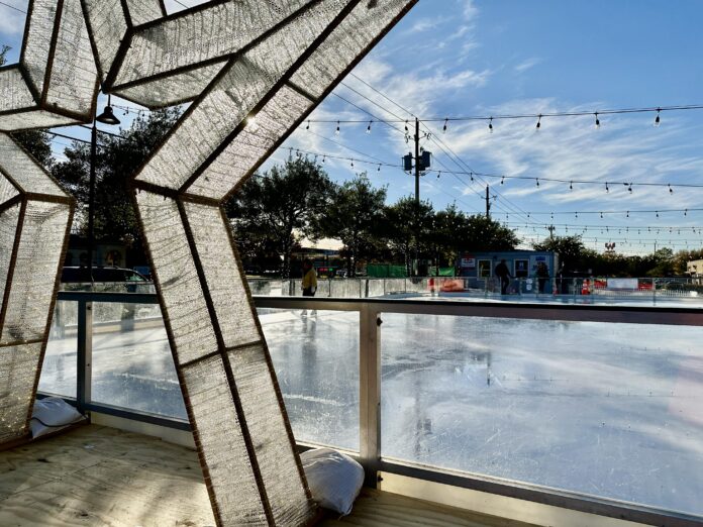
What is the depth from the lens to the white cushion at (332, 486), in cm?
177.7
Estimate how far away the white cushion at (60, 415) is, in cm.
268.8
